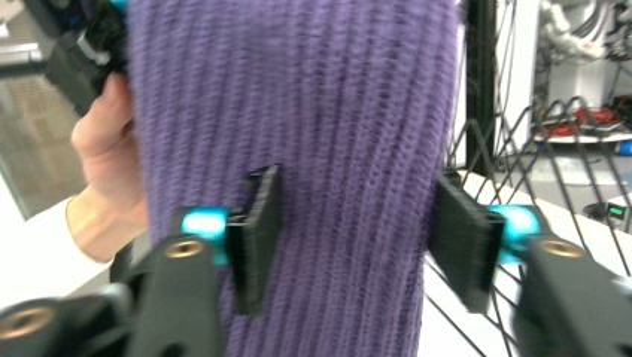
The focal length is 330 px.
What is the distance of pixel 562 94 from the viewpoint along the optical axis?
2.415 meters

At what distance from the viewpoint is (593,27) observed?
212.7 cm

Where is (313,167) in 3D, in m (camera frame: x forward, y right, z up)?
(0.116, -0.001, 0.004)

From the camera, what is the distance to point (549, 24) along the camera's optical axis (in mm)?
2107

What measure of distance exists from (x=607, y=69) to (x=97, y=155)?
3442mm

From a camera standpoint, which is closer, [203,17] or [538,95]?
[203,17]

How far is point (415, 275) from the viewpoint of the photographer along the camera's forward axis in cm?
11.8

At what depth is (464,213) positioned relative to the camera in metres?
0.079

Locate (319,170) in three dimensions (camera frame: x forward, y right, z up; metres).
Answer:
(0.116, 0.001, 0.003)

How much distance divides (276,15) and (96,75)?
0.342 feet

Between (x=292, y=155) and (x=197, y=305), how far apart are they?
0.073 meters

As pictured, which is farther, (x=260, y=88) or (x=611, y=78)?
(x=611, y=78)

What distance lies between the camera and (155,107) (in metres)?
0.116

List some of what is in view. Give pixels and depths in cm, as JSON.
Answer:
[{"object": "flat fabric", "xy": [313, 97], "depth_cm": 11.0}]

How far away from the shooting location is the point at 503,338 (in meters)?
0.273

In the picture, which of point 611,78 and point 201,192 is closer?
point 201,192

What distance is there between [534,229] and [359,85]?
0.064m

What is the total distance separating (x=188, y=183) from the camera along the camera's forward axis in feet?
0.397
